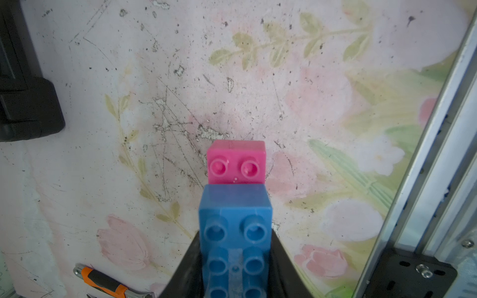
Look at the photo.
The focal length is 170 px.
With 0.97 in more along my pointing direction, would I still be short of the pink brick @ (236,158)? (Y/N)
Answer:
N
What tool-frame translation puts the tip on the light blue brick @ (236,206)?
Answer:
0.0 in to the right; 1.3 in up; 0.4 in back
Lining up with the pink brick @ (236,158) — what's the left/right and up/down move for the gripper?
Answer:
0.0 in to the right; 1.7 in up
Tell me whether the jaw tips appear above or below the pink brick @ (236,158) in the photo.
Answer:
below
